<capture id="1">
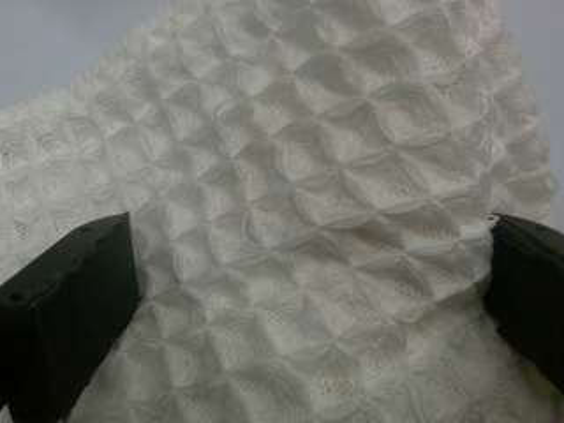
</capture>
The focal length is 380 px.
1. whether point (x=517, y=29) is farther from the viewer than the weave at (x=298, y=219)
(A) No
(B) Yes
(B) Yes
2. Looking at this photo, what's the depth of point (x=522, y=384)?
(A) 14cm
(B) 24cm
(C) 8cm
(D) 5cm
(C) 8cm
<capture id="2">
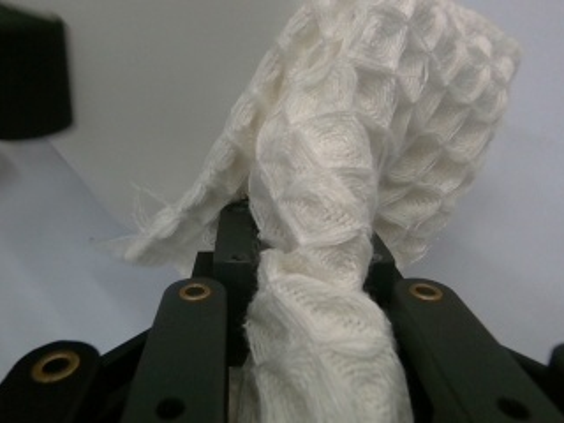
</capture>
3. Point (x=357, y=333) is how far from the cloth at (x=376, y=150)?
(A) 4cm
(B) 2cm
(A) 4cm
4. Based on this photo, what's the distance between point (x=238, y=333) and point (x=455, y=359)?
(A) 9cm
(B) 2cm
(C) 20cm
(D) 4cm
(D) 4cm
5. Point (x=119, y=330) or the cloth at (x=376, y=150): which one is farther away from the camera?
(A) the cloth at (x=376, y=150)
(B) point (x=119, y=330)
(B) point (x=119, y=330)
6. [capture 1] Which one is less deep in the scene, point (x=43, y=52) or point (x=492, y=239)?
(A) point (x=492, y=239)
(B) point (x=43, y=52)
(A) point (x=492, y=239)
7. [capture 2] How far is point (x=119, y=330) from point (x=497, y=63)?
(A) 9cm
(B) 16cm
(B) 16cm
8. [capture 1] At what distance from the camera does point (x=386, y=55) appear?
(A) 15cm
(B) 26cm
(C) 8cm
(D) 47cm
(C) 8cm
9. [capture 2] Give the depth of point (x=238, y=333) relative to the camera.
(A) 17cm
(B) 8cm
(B) 8cm
